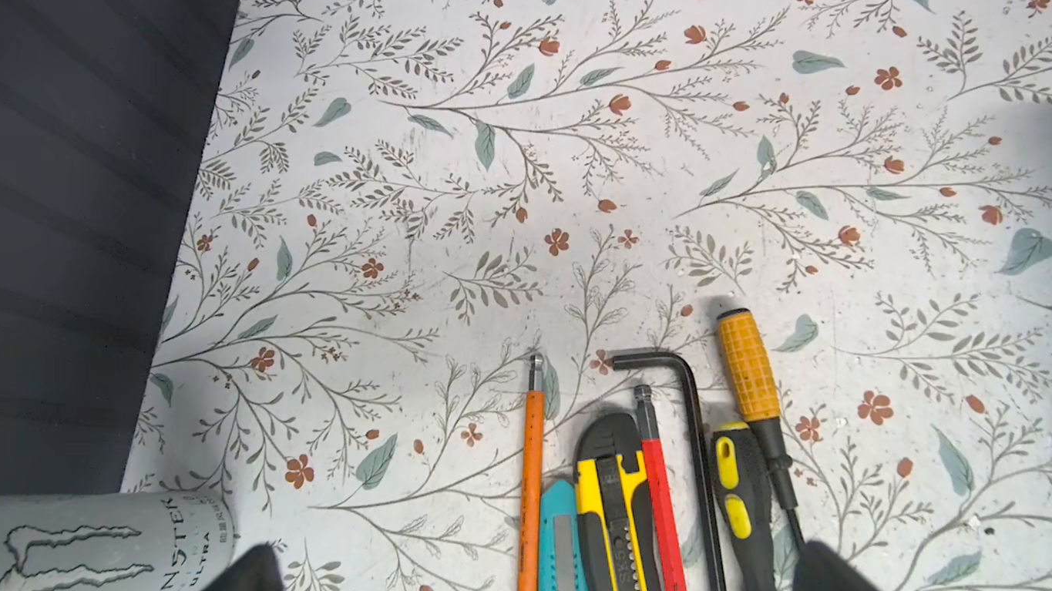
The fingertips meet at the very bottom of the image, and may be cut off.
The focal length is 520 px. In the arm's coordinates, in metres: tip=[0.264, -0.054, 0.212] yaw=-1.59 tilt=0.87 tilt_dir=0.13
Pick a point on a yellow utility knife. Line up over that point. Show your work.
Yellow utility knife: at (620, 575)
Spot straight below the gripper: (594, 533)
Offset right in the image: about 0.011 m
Offset up in the image: about -0.019 m
Image right, in the arm's axes = (cos(yaw), sin(yaw)) = (cos(-1.59), sin(-1.59)) = (-0.019, -1.000)
Image up, in the arm's axes = (-sin(yaw), cos(yaw)) = (1.000, -0.019)
Move = offset right * image right + offset up * image up = 0.011 * (-0.019, -1.000) + (-0.019) * (1.000, -0.019) = (-0.019, -0.011) m
New position = tip + move = (0.264, -0.054) + (-0.019, -0.011) = (0.245, -0.065) m
Length of the move = sqrt((-0.019)^2 + (-0.011)^2) = 0.022 m
Lined up to begin with (within 0.02 m)? 0.022 >= 0.02, so no
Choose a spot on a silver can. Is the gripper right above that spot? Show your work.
Silver can: at (11, 583)
Spot straight below the gripper: (594, 533)
Offset right in the image: about -0.214 m
Offset up in the image: about -0.011 m
Image right, in the arm's axes = (cos(yaw), sin(yaw)) = (cos(-1.59), sin(-1.59)) = (-0.019, -1.000)
Image up, in the arm's axes = (-sin(yaw), cos(yaw)) = (1.000, -0.019)
Move = offset right * image right + offset up * image up = -0.214 * (-0.019, -1.000) + (-0.011) * (1.000, -0.019) = (-0.007, 0.214) m
New position = tip + move = (0.264, -0.054) + (-0.007, 0.214) = (0.257, 0.160) m
Length of the move = sqrt((-0.007)^2 + 0.214^2) = 0.214 m
Lined up (within 0.02 m)? 0.214 >= 0.02, so no
